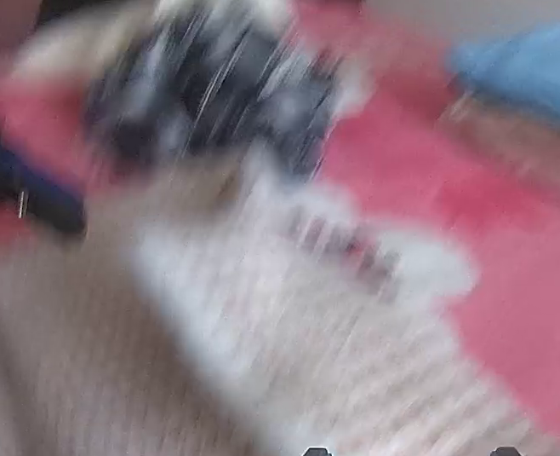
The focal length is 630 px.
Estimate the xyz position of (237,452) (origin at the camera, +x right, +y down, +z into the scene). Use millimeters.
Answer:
(-19, 90, 250)

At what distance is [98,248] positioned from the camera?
1.203ft

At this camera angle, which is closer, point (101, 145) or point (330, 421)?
point (330, 421)

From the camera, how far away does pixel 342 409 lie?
255 mm

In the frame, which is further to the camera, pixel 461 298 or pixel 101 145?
pixel 101 145

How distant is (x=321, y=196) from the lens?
49.3cm

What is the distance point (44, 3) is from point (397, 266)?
0.53m

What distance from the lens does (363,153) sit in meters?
0.56

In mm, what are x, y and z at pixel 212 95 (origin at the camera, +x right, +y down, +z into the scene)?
(-56, -105, 501)

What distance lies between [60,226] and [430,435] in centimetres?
23.6

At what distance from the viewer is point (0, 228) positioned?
16.62 inches

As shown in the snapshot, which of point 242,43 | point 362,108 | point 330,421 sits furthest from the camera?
point 362,108

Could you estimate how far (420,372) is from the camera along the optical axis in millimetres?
272

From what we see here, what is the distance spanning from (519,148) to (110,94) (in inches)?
14.40

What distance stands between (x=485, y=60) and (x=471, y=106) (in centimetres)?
4.8

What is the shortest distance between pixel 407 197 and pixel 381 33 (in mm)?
508

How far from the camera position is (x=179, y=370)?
287 mm

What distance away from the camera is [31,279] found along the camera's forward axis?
0.34 meters

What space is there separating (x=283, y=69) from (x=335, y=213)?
12.9cm

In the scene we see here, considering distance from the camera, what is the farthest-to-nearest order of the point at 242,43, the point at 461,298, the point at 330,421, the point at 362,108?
the point at 362,108 > the point at 242,43 > the point at 461,298 > the point at 330,421

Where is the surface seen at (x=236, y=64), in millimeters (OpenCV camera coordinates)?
(-38, -129, 494)

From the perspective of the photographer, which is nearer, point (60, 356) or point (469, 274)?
point (60, 356)

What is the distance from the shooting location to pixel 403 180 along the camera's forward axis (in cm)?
53.1
